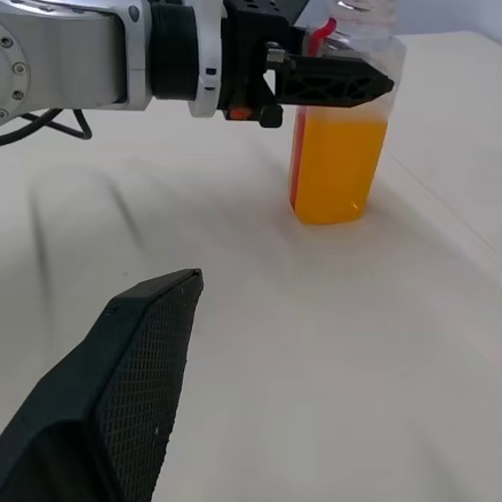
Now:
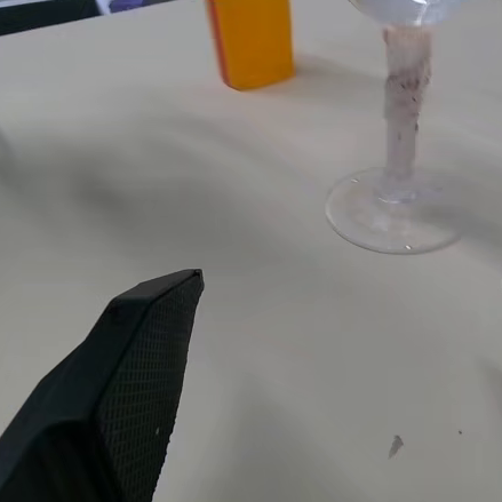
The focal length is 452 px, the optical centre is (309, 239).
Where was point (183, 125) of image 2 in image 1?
[242, 259]
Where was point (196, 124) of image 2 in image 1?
[255, 261]
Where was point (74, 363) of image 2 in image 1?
on the gripper
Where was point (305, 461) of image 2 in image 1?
out of view
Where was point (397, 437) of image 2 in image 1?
out of view
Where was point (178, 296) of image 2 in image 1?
on the gripper
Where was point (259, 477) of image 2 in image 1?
out of view
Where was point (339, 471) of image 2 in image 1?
out of view
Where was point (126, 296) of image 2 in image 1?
on the gripper
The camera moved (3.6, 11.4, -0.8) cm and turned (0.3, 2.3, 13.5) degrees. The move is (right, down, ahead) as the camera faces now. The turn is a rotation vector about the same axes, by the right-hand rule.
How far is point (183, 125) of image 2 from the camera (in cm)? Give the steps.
In image 1: (242, 259)
Lens distortion: small
Corrected for the turn = (242, 259) rotated by (-0.3, -2.3, -13.5) degrees = (230, 279)
Parallax in y = 279 - 125 = 154 px
Pixels from centre = 279 - 239 = 40 px
Depth = (focal length * move down - pixels from centre * move ahead) / parallax = (452 * 11.4 - 40 * (-0.8)) / 154 = (5152.8 - (-32)) / 154 = 5184.8 / 154 = 33.7 cm
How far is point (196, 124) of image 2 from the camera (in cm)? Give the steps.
In image 1: (255, 261)
Lens distortion: small
Corrected for the turn = (255, 261) rotated by (-0.3, -2.3, -13.5) degrees = (244, 278)
Parallax in y = 278 - 124 = 154 px
Pixels from centre = 278 - 239 = 39 px
Depth = (focal length * move down - pixels from centre * move ahead) / parallax = (452 * 11.4 - 39 * (-0.8)) / 154 = (5152.8 - (-31.2)) / 154 = 5184 / 154 = 33.7 cm
